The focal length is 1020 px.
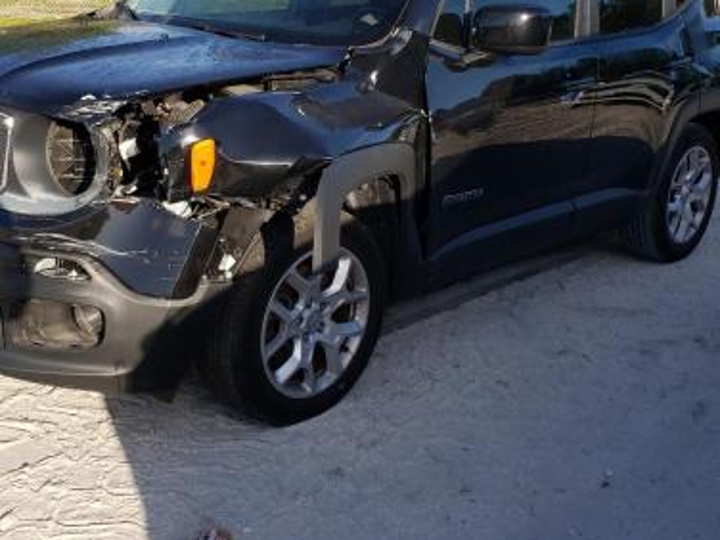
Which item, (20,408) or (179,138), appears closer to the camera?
(179,138)

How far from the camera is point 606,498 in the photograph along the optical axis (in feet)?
11.5

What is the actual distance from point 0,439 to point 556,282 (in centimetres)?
300

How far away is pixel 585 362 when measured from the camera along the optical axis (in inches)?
177

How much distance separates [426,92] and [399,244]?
1.91 feet

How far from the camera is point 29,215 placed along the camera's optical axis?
3107mm

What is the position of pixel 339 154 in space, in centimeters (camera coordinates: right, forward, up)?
(-7, 347, 40)

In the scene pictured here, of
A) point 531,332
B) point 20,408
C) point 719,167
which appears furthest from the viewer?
point 719,167

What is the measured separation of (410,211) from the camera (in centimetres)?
388

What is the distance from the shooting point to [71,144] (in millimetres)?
3196

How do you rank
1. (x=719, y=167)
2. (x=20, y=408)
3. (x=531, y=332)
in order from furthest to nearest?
(x=719, y=167), (x=531, y=332), (x=20, y=408)

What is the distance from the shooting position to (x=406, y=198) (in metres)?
3.84

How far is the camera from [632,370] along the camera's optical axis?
4474mm

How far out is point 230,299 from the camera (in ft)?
10.8

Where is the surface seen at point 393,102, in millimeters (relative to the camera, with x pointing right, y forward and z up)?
(123, 3731, 615)

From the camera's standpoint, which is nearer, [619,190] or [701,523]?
[701,523]

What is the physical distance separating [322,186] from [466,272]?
1134 mm

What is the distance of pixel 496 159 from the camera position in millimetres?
4258

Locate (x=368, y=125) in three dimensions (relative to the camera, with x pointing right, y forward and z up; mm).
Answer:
(30, 3595, 511)

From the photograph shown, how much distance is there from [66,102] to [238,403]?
1.17 metres

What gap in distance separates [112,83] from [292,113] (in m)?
0.60

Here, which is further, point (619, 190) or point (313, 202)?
point (619, 190)

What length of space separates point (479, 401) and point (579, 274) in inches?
67.2
